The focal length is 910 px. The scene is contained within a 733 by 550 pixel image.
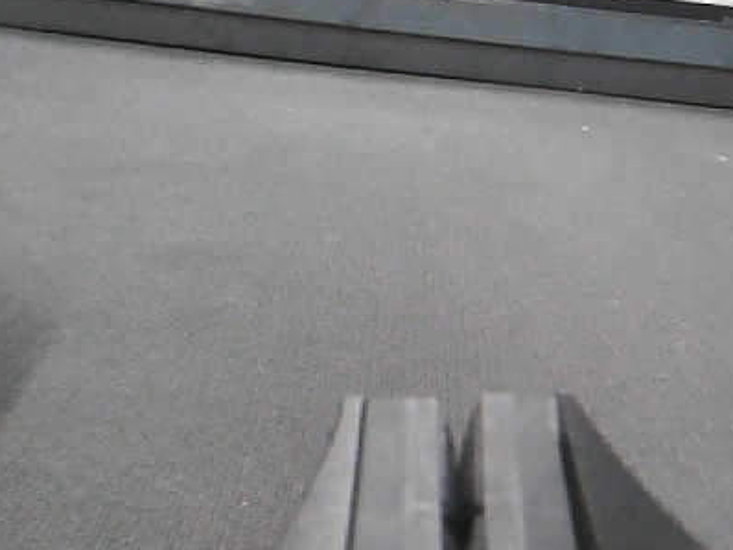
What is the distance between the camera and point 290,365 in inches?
16.31

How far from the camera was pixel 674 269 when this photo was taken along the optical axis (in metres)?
0.55

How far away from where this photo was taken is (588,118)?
85.8 centimetres

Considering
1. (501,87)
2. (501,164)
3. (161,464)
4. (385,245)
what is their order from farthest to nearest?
(501,87), (501,164), (385,245), (161,464)

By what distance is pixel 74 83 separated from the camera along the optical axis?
794 mm

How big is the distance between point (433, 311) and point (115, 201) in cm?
22.3

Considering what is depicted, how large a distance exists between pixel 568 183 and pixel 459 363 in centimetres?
29.4

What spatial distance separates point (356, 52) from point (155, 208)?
16.09 inches

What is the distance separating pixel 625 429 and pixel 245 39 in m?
0.64

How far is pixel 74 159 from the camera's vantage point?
2.081 feet

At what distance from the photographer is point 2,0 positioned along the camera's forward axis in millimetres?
890

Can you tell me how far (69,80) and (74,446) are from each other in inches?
20.63

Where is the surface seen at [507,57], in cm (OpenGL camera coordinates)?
(14.4, 22.3, -91.9)

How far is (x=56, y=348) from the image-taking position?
0.42 m

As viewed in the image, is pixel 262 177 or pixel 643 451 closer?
pixel 643 451

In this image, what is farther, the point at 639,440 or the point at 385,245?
the point at 385,245

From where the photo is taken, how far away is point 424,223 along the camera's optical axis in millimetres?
580

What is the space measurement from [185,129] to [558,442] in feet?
2.11

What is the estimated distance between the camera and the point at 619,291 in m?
0.51

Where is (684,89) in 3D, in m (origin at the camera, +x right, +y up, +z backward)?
(0.335, 0.197, -0.937)

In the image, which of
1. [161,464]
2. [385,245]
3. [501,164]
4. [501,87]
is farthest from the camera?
[501,87]

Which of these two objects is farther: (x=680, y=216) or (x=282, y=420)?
(x=680, y=216)

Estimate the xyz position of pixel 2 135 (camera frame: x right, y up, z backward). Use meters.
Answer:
(-0.251, 0.099, -0.663)
